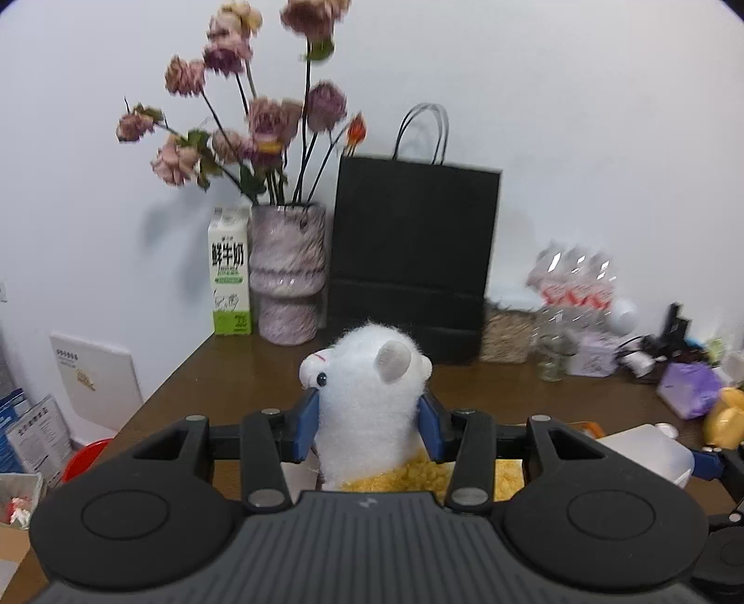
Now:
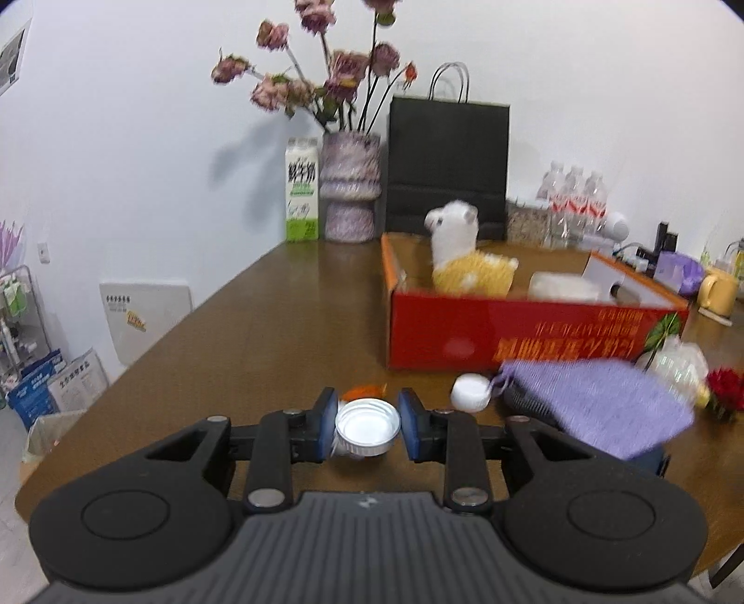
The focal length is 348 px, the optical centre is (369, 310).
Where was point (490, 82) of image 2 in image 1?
[476, 133]
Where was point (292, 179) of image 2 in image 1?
[216, 263]
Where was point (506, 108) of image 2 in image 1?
[495, 175]
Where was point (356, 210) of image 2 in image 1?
[291, 307]
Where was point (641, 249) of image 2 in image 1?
[646, 339]
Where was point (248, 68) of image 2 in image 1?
[159, 121]
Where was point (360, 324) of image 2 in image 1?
hidden
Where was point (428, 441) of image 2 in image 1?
on the gripper
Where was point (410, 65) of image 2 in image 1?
[357, 119]
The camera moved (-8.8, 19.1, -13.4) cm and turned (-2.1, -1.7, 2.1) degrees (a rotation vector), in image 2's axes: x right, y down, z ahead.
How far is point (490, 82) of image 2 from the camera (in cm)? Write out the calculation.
Match in image 1: (476, 133)
Lens distortion: too large to triangulate
Estimated depth: about 67.0 cm
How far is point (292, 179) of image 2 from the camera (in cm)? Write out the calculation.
Match in image 1: (216, 263)
Lens distortion: too large to triangulate
Estimated depth: about 71.0 cm
